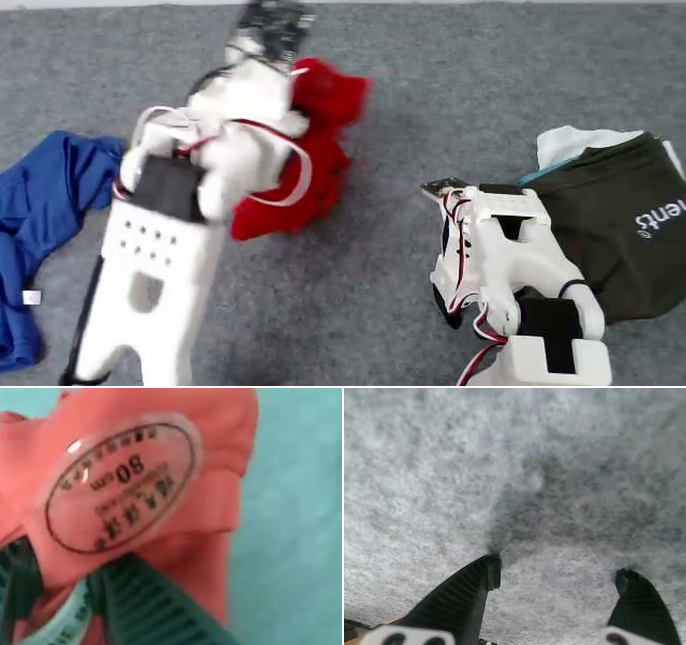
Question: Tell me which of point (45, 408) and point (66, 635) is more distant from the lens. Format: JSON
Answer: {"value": "point (45, 408)"}

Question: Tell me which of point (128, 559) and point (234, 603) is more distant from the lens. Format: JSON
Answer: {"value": "point (234, 603)"}

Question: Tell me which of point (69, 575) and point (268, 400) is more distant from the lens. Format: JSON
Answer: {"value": "point (268, 400)"}

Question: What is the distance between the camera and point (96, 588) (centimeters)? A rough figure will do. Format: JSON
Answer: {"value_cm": 12}

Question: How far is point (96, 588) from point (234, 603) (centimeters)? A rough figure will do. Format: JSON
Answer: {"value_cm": 20}

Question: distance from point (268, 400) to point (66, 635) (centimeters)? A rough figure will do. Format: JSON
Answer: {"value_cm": 24}

